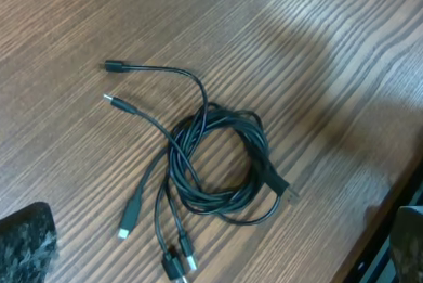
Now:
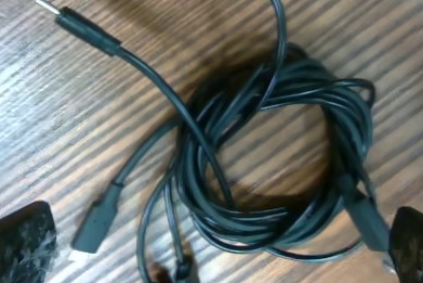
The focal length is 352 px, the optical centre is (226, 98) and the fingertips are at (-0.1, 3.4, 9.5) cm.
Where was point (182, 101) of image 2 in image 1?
[167, 132]
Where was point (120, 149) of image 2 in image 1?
[139, 170]
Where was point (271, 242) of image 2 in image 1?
[223, 205]
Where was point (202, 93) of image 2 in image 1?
[175, 130]
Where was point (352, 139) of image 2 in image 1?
[255, 145]
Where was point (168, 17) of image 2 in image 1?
[154, 102]
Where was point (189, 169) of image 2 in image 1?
[176, 169]
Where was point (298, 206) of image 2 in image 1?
[238, 188]
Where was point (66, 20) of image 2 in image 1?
[115, 101]
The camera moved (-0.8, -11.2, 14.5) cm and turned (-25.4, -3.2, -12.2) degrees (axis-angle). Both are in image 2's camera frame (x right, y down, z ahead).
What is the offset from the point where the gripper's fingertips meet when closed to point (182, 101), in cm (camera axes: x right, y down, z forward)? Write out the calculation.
Match in image 1: (167, 132)
Lens distortion: small
With the camera's turn undone = (167, 132) rotated by (25.4, 3.2, 12.2) degrees = (195, -40)
Shift in y = -40 - 101 = -141 px
Pixels from centre = -40 - 98 = -138 px
Depth = (focal length * move down - pixels from centre * move ahead) / shift = (352 * (-11.2) - (-138) * 14.5) / (-141) = (-3942.4 - (-2001)) / (-141) = -1941.4 / (-141) = 13.8 cm
Right of the camera = (x - centre x) * depth / focal length = (182 - 226) * 13.8 / 352 = -1.7 cm
Down from the camera = (y - centre y) * depth / focal length = (101 - 98) * 13.8 / 352 = 0.1 cm
Offset = (right, down, depth) - fingertips = (-1.7, 0.1, 13.8) - (-0.1, 3.4, 9.5) = (-1.6, -3.3, 4.3) cm
Would closing now pinch that exact spot? no
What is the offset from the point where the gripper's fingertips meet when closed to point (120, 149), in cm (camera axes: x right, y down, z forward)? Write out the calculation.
Match in image 1: (139, 170)
Lens distortion: small
With the camera's turn undone = (139, 170) rotated by (25.4, 3.2, 12.2) degrees = (162, -6)
Shift in y = -6 - 149 = -155 px
Pixels from centre = -6 - 98 = -104 px
Depth = (focal length * move down - pixels from centre * move ahead) / shift = (352 * (-11.2) - (-104) * 14.5) / (-155) = (-3942.4 - (-1508)) / (-155) = -2434.4 / (-155) = 15.7 cm
Right of the camera = (x - centre x) * depth / focal length = (120 - 226) * 15.7 / 352 = -4.7 cm
Down from the camera = (y - centre y) * depth / focal length = (149 - 98) * 15.7 / 352 = 2.3 cm
Offset = (right, down, depth) - fingertips = (-4.7, 2.3, 15.7) - (-0.1, 3.4, 9.5) = (-4.6, -1.1, 6.2) cm
Would closing now pinch that exact spot? no
